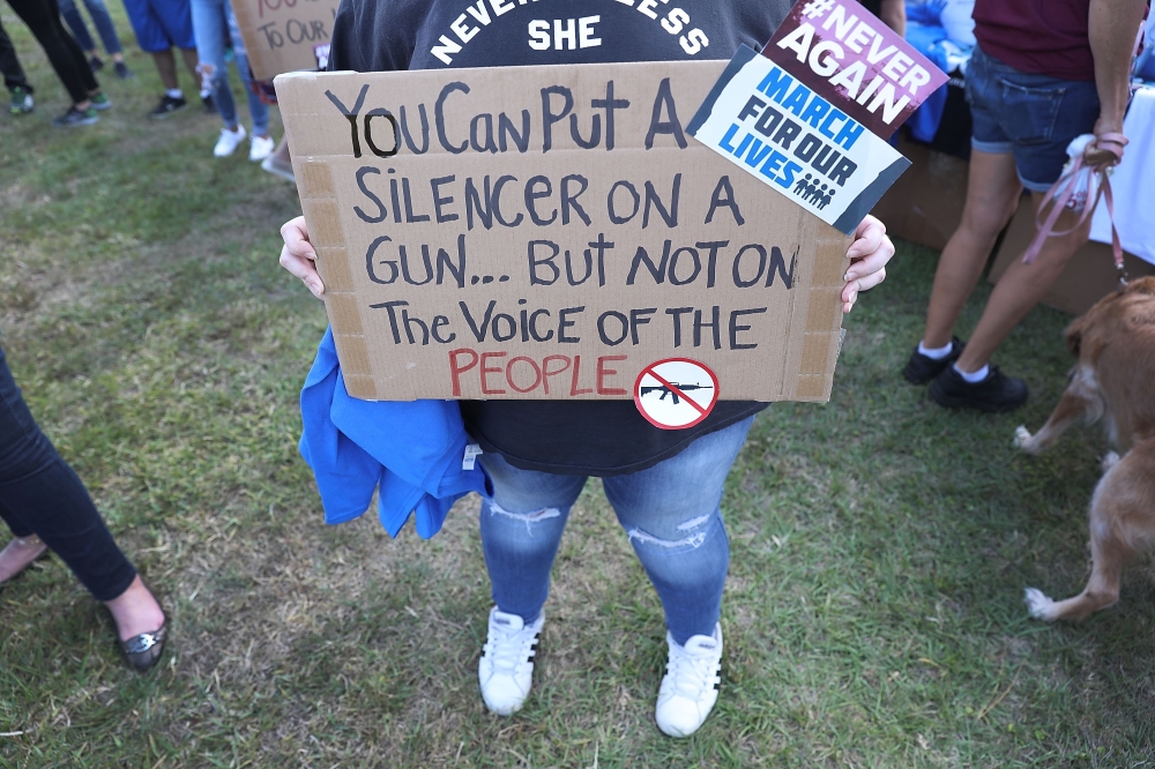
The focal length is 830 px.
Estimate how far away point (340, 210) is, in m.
0.916
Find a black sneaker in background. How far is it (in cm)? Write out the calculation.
Location: (978, 392)
Edge pixels: (930, 388), (1026, 394)
Size in pixels = √((1026 − 930)² + (394 − 388)²) = 96 px
Physical size ≈ 24.3 cm
Distance = focal length × physical size ÷ size in pixels = 830 × 24.3 ÷ 96 = 210.1 cm
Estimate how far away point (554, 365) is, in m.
0.986
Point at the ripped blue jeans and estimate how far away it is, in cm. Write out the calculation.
Location: (645, 516)
Edge pixels: (483, 537), (723, 525)
Size in pixels = √((723 − 483)² + (537 − 525)²) = 240 px
Physical size ≈ 36.2 cm
Distance = focal length × physical size ÷ size in pixels = 830 × 36.2 ÷ 240 = 125.2 cm
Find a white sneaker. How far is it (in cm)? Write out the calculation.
Location: (690, 684)
Edge pixels: (672, 736), (715, 626)
Size in pixels = √((715 − 672)² + (736 − 626)²) = 118 px
Physical size ≈ 20.7 cm
Distance = focal length × physical size ÷ size in pixels = 830 × 20.7 ÷ 118 = 145.6 cm
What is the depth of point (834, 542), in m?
1.793
